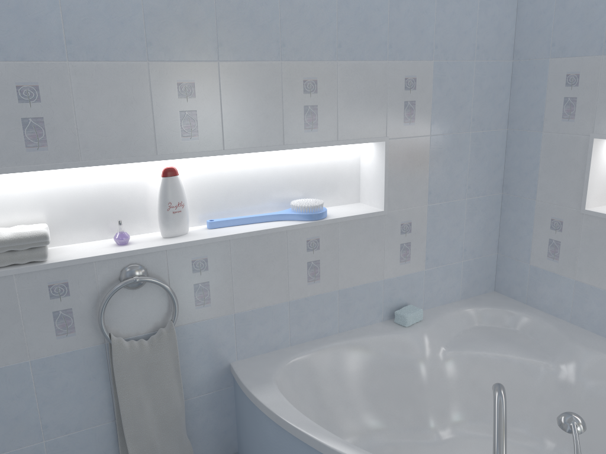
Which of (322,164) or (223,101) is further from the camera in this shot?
(322,164)

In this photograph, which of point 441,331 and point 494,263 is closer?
point 441,331

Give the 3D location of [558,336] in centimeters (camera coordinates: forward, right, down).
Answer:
(242, 118, 51)

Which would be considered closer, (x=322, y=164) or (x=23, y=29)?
(x=23, y=29)

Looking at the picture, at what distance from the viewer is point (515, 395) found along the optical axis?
7.79 ft

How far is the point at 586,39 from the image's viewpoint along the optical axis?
2.24 metres

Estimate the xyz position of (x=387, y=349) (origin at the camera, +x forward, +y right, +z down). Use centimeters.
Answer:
(242, 39, 56)

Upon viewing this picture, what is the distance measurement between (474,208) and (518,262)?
14.6 inches

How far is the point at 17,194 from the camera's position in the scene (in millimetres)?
1874

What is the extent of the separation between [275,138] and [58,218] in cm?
87

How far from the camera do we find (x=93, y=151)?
5.85 ft

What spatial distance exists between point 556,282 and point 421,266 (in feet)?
2.12

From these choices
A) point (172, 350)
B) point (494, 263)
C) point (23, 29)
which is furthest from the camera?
point (494, 263)

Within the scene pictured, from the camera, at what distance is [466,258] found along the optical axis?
274 cm

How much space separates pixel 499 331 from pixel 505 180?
77cm

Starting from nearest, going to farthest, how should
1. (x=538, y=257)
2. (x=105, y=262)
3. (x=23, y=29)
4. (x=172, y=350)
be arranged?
(x=23, y=29) → (x=105, y=262) → (x=172, y=350) → (x=538, y=257)

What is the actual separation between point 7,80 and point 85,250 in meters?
0.63

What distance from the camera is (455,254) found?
8.86 ft

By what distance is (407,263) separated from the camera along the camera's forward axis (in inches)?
101

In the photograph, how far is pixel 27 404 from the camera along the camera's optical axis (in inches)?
73.6

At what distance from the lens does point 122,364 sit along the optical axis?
193cm

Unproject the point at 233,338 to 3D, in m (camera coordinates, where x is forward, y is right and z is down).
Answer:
(2.20, -0.29, 0.47)

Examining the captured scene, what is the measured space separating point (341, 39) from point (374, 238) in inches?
34.9
